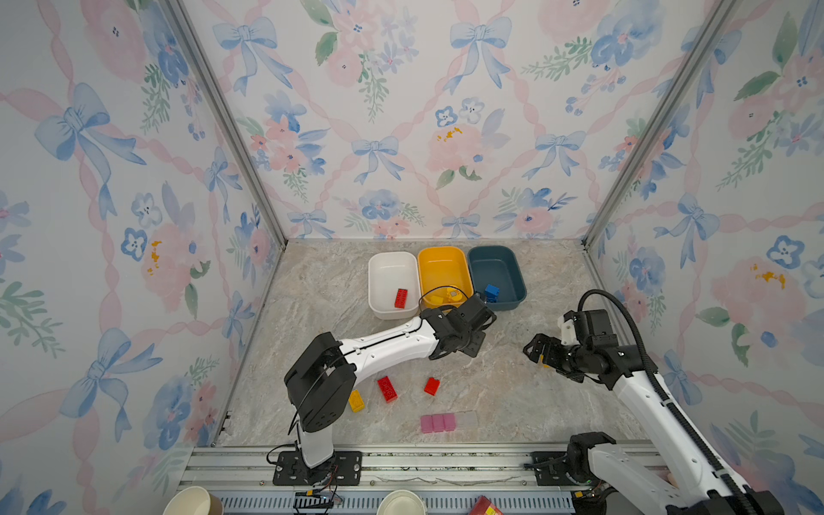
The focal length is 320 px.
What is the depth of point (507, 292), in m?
1.064
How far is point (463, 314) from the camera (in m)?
0.652
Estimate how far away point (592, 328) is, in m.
0.619
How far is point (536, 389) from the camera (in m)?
0.880
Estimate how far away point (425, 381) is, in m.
0.887
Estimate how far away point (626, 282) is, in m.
1.056
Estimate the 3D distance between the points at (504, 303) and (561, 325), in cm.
27.2
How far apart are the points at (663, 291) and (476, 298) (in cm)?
62.3
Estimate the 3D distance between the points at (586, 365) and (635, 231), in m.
0.619
